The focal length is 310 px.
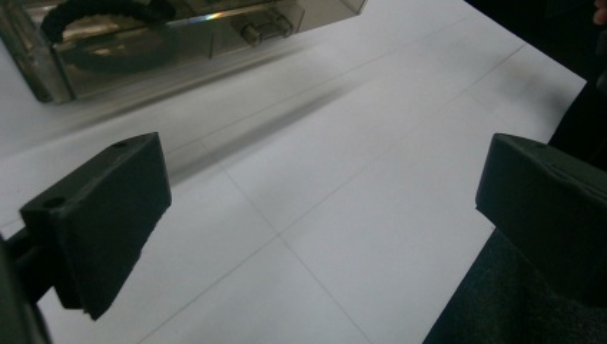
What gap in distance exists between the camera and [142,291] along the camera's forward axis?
0.16 meters

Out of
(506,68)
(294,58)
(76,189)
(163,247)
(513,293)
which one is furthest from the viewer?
(506,68)

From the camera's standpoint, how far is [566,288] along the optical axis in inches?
2.48

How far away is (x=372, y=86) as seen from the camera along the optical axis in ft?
1.05

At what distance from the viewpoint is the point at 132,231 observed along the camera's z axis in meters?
0.07

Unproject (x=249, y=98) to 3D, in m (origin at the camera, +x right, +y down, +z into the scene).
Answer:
(-0.044, -0.062, 0.262)

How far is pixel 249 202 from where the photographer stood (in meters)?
0.21

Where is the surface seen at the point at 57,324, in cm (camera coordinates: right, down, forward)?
(-11.3, 7.1, 14.3)

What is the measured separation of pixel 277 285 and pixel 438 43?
0.39 m

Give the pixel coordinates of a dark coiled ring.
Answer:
[100, 22]

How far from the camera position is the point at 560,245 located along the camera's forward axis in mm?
64

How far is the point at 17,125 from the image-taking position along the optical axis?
0.19 meters

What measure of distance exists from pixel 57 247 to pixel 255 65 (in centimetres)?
26.1

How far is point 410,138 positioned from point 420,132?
1.7 centimetres

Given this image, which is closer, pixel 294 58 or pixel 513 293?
pixel 513 293

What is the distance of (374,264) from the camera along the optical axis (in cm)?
20.6

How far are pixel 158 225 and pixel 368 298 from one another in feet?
0.44

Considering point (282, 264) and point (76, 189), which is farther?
point (282, 264)
